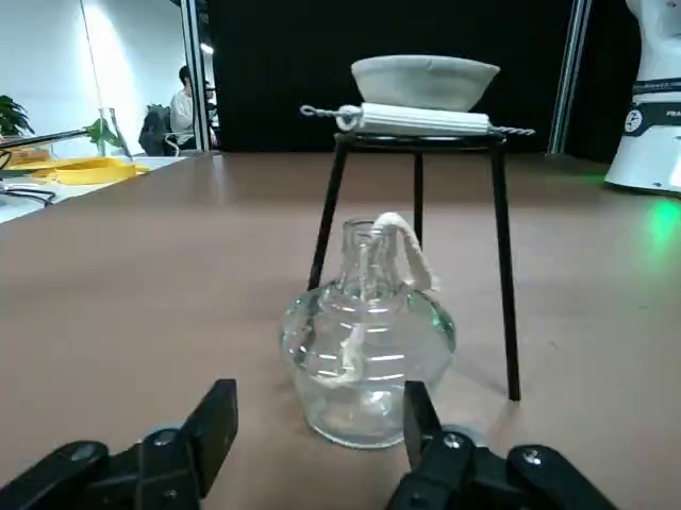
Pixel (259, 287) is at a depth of 33.5 cm.
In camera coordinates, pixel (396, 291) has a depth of 16.3 cm.
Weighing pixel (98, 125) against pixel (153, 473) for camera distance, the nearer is pixel (153, 473).
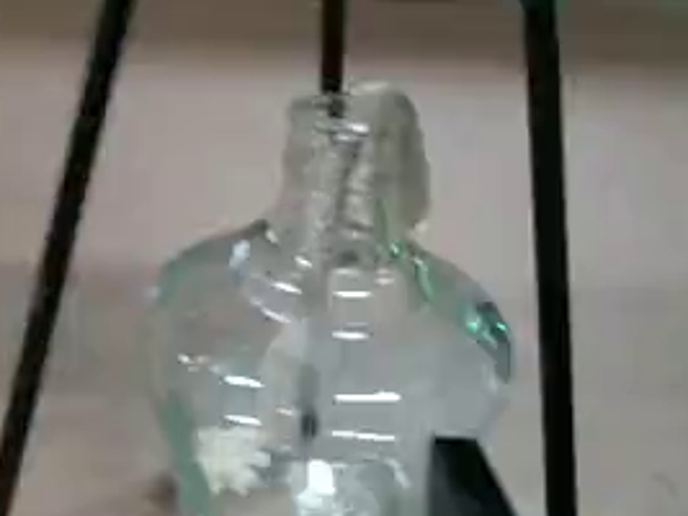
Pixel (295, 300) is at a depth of 18.5 cm.
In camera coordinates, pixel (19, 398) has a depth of 19.0 cm.
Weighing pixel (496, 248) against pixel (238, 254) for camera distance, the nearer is pixel (238, 254).
